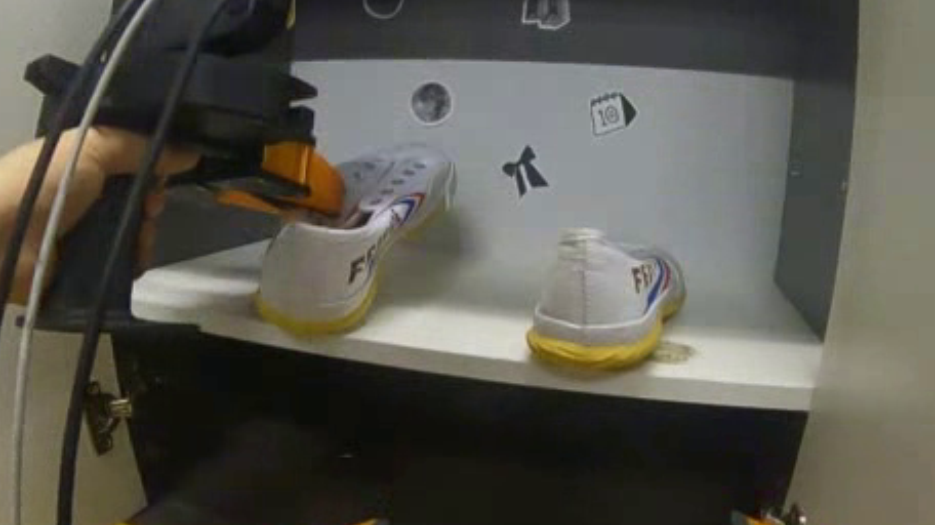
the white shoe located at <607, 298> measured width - 6 centimeters
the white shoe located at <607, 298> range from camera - 32 centimeters
